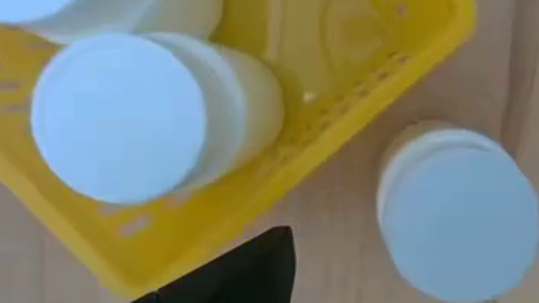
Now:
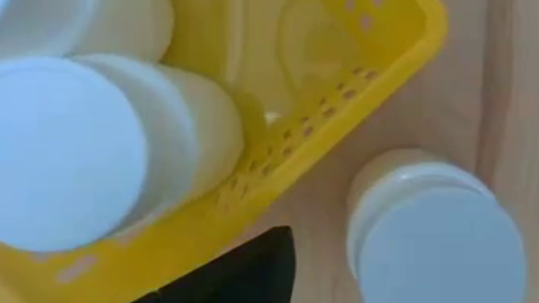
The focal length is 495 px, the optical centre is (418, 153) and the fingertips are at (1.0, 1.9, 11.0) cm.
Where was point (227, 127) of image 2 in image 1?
[271, 102]
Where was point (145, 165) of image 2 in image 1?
[203, 134]
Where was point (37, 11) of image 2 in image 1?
out of view
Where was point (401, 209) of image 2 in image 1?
[426, 170]
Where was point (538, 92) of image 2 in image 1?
out of view
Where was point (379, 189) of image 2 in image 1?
[409, 156]
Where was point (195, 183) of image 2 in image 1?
[242, 152]
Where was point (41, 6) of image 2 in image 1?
out of view
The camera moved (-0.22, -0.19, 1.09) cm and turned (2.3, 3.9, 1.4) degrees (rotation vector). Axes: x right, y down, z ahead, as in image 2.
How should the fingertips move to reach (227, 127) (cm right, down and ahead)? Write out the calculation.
Match in image 1: (271, 102)
Lens distortion: small
With the camera's turn undone = (271, 102) rotated by (-2.3, -3.9, -1.4) degrees = (233, 125)
Shift in x = 233 − 227 = 6 px, too small to triangulate
Depth by eye ≈ 14.4 cm
Right of the camera = (x − centre x) × depth / focal length = (227 − 418) × 14.4 / 495 = -5.6 cm
Down from the camera = (y − centre y) × depth / focal length = (127 − 153) × 14.4 / 495 = -0.8 cm
Offset = (right, down, depth) − fingertips = (-5.6, -0.8, 14.4) − (1.0, 1.9, 11.0) = (-6.6, -2.7, 3.4) cm
Between the fingers? no
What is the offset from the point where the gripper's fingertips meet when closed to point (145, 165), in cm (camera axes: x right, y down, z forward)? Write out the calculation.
Match in image 1: (203, 134)
Lens distortion: small
With the camera's turn undone = (203, 134) rotated by (-2.3, -3.9, -1.4) degrees = (162, 159)
Shift in x = 162 − 145 = 17 px
Pixels from centre = 162 − 418 = -256 px
Depth = (focal length × move right − pixels from centre × move ahead) / shift = (495 × (-0.22) − (-256) × 1.09) / 17 = (-108.9 − (-279.04)) / 17 = 170.14 / 17 = 10.0 cm
Right of the camera = (x − centre x) × depth / focal length = (145 − 418) × 10.0 / 495 = -5.5 cm
Down from the camera = (y − centre y) × depth / focal length = (165 − 153) × 10.0 / 495 = 0.2 cm
Offset = (right, down, depth) − fingertips = (-5.5, 0.2, 10.0) − (1.0, 1.9, 11.0) = (-6.5, -1.7, -1.0) cm
Between the fingers? no
